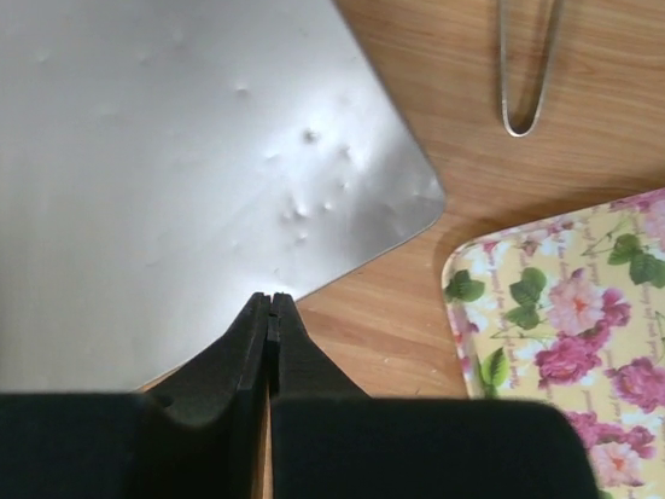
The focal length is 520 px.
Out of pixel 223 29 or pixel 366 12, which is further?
pixel 366 12

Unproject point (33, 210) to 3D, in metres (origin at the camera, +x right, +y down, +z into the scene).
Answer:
(-0.141, -0.018, 0.234)

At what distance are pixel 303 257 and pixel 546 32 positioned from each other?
167 mm

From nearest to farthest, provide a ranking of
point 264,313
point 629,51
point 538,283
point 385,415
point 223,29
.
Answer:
point 385,415 < point 264,313 < point 223,29 < point 629,51 < point 538,283

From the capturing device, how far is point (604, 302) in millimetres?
298

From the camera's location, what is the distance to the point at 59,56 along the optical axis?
21.4cm

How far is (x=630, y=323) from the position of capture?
11.83 inches

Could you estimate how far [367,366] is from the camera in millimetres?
325

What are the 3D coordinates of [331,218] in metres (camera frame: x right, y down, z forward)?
(-0.001, -0.013, 0.223)

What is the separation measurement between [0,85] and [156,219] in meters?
0.092

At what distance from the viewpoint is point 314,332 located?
321 mm

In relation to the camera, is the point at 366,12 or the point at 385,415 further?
the point at 366,12

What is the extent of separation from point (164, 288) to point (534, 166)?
0.658 feet

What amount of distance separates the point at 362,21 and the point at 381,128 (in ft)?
0.290

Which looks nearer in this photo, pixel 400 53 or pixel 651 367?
pixel 400 53

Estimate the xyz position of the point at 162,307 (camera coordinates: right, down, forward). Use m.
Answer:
(-0.081, 0.027, 0.241)

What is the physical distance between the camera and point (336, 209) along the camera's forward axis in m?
0.222

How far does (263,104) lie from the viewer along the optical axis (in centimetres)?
21.3

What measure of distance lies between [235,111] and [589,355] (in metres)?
0.240

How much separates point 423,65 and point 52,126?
184mm

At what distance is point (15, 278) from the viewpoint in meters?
0.244

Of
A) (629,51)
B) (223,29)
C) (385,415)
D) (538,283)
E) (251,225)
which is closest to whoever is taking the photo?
(385,415)

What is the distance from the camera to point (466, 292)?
303mm
